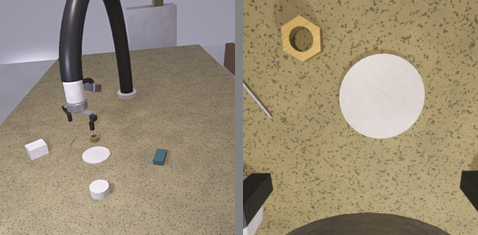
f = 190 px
distance camera point x=276, y=193
(Unit: inches) -> 9.1 inches
distance camera the coaster at x=381, y=96
(Unit: inches) -> 7.7 inches
distance camera the nut at x=290, y=36
(Unit: inches) -> 6.7 inches
distance camera point x=408, y=198
(Unit: inches) -> 9.4 inches
distance camera point x=388, y=184
(Unit: inches) -> 9.1 inches
distance camera point x=425, y=159
(Unit: inches) -> 8.8 inches
i need the depth for point x=273, y=210
(Unit: inches) -> 9.4 inches
